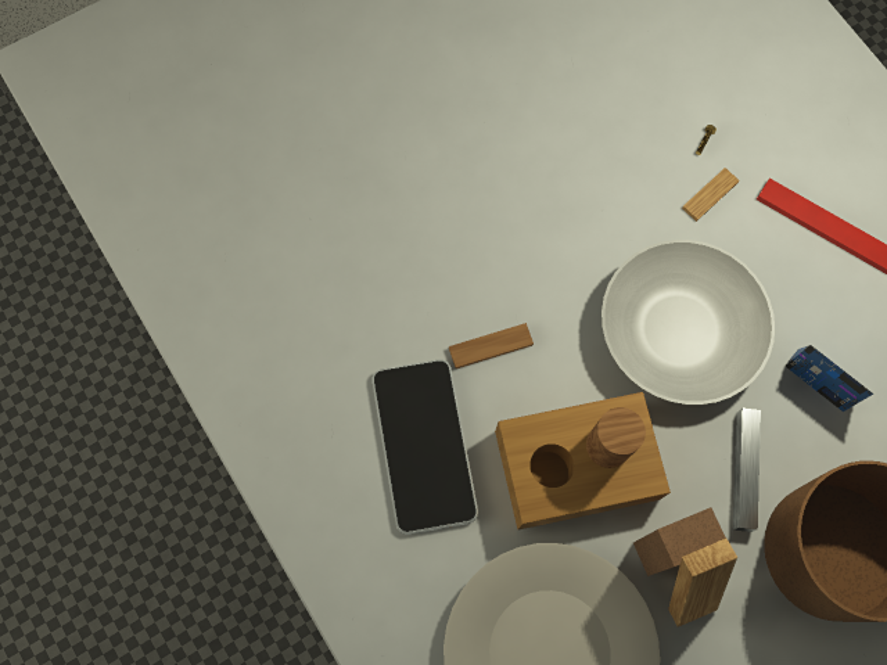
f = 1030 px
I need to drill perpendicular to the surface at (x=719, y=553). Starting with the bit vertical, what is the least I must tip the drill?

17°

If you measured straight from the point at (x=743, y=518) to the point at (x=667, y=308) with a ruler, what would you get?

21 centimeters

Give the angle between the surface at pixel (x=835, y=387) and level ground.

90°

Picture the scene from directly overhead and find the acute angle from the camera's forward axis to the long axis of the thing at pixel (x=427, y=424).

14°

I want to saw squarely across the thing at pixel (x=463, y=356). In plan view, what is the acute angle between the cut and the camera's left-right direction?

69°

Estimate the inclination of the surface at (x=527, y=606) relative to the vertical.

90°

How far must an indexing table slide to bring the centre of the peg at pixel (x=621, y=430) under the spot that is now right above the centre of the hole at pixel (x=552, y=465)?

5 centimeters

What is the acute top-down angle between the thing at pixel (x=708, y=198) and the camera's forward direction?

43°

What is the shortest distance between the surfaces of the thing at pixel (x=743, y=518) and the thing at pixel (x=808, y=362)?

6 centimeters

